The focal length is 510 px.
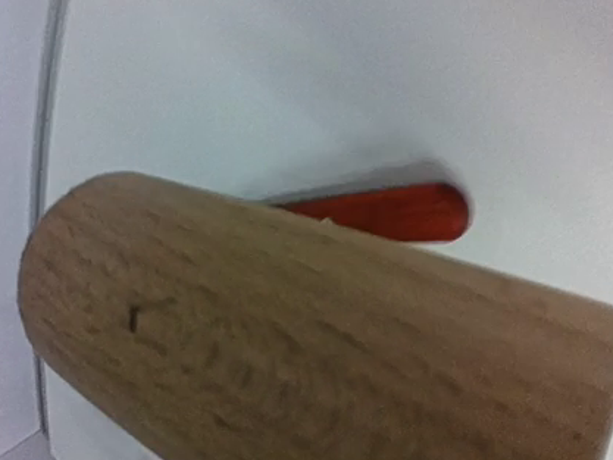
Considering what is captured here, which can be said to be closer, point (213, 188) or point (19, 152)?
point (213, 188)

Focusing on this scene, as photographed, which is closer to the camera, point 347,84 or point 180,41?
point 347,84

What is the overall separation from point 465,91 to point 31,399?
83.1 cm

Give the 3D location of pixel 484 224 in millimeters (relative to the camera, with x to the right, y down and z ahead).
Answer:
(75, -3, 206)

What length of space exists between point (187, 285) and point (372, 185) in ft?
0.565

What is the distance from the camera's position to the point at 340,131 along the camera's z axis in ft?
0.748

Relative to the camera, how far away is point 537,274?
0.200 meters

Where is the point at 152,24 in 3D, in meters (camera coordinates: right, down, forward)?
(-0.088, -0.119, 0.267)

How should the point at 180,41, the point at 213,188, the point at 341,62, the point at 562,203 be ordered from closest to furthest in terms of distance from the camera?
the point at 562,203 → the point at 341,62 → the point at 180,41 → the point at 213,188

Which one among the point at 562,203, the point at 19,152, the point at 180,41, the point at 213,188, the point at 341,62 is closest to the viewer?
the point at 562,203

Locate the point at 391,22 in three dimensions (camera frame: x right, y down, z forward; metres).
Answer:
(0.035, -0.086, 0.196)

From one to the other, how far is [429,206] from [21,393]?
2.509 ft

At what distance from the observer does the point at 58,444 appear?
0.709m

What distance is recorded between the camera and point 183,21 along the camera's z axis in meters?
0.254

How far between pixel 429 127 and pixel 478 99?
0.080ft

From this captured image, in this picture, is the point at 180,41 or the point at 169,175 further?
the point at 169,175

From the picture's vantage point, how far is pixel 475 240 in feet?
0.693

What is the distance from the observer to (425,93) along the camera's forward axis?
7.87 inches

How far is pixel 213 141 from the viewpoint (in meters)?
0.272

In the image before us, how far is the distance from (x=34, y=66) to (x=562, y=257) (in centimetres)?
43.3

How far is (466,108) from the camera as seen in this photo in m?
0.193

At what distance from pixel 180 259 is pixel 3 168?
1.531ft

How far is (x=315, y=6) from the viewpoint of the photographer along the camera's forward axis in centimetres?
21.1
